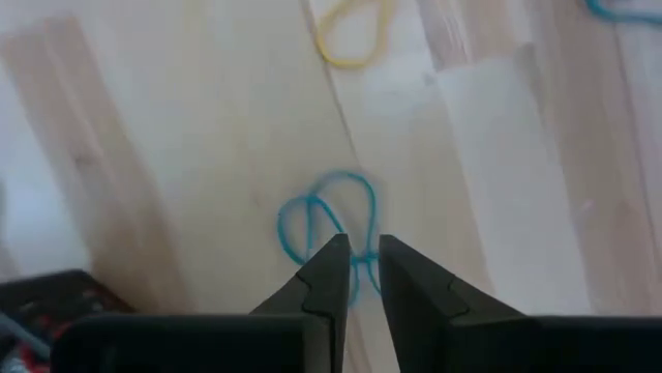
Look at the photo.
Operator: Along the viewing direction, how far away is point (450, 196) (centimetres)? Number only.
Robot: 15.4
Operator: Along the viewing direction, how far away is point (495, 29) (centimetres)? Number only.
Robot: 14.3
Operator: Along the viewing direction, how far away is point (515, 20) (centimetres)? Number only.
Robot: 14.3
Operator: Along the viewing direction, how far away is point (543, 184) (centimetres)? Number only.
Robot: 15.4
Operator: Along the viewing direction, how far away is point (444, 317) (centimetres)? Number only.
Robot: 6.0
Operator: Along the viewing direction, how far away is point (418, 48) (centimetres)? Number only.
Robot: 14.5
